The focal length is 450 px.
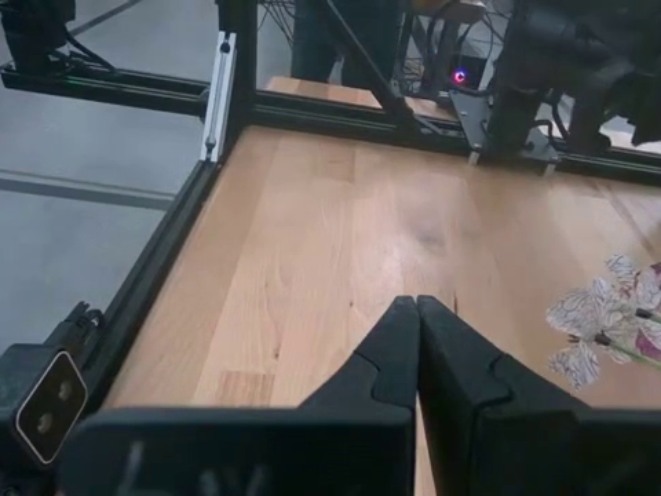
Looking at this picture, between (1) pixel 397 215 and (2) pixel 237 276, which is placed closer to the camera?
(2) pixel 237 276

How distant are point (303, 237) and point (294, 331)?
11.1 cm

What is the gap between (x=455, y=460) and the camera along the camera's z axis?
0.07 m

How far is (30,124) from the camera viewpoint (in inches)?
82.92

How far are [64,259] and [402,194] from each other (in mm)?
1358

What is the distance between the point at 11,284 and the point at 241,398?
4.622 ft

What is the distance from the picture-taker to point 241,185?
475 mm

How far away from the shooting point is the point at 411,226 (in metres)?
0.45

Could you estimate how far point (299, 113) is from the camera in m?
0.58

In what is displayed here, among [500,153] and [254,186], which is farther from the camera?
[500,153]

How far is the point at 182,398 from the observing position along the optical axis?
11.13 inches

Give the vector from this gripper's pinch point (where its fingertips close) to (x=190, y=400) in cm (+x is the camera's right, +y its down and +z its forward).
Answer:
(-10.5, 7.5, 17.5)

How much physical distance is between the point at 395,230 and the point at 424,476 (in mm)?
237

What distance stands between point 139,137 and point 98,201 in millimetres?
516

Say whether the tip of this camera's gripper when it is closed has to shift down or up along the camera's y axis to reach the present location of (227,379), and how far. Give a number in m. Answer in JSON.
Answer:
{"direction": "down", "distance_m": 0.067}

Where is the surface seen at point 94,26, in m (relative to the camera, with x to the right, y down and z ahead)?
(-1.590, -1.498, 3.157)

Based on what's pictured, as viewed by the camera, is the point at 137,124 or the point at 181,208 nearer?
the point at 181,208

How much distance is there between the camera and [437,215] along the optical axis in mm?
470

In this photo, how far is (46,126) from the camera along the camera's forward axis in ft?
6.96

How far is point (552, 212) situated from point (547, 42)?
217 millimetres

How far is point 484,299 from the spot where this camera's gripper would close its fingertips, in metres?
0.29

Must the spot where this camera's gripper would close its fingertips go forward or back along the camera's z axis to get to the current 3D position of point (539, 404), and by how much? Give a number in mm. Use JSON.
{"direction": "back", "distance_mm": 51}

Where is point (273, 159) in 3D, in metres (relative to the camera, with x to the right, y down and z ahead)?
(-0.064, -0.102, 0.522)

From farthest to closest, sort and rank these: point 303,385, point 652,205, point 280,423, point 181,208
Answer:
point 652,205 → point 181,208 → point 303,385 → point 280,423

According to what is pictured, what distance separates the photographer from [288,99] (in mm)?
597

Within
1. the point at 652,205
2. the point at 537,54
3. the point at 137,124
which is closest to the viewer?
the point at 537,54

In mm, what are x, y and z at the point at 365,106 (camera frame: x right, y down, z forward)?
(49, -194, 614)
